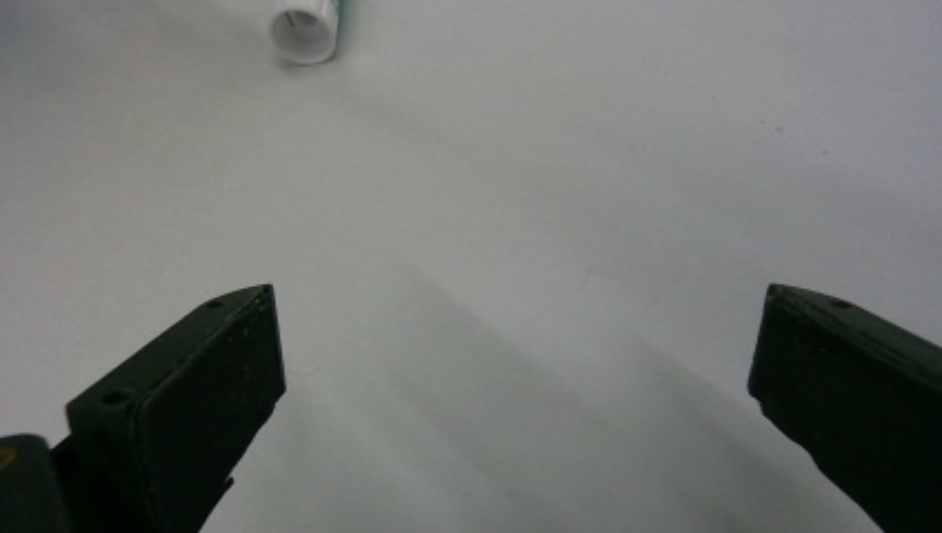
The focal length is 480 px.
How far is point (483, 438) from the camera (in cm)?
11.7
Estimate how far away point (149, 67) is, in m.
0.212
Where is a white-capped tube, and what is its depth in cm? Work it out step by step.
Location: (312, 32)
Edges: (272, 32), (336, 32)
Size in pixels = 336 - 272 = 64 px
Actual size ≈ 2.4 cm
Depth = focal length · actual size / size in pixels = 480 · 2.4 / 64 = 18.0 cm
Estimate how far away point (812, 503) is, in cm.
10.2
